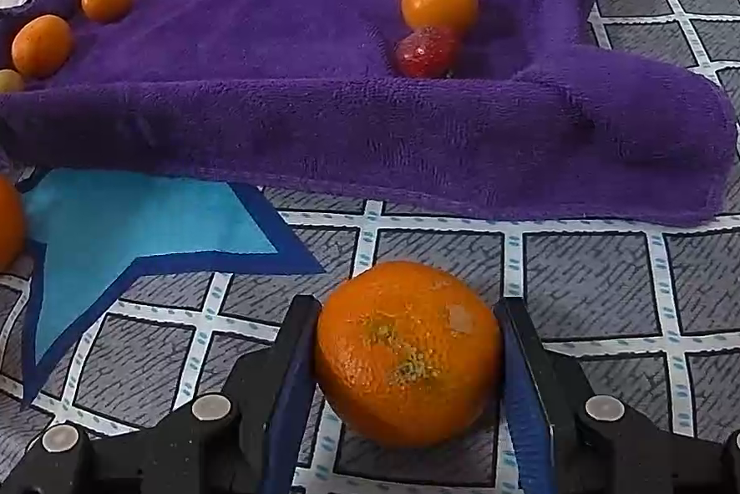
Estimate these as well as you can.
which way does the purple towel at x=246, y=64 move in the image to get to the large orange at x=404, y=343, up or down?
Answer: down
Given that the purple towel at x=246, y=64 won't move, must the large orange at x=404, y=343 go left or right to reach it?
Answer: left
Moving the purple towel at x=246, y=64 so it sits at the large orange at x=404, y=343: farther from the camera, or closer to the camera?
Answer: closer
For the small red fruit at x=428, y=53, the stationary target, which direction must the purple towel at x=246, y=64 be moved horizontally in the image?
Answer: right
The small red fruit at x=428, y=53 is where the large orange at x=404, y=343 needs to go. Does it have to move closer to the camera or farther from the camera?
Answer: farther
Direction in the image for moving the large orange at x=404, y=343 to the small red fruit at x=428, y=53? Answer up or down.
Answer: up
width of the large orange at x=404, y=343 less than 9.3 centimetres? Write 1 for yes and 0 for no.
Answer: 1
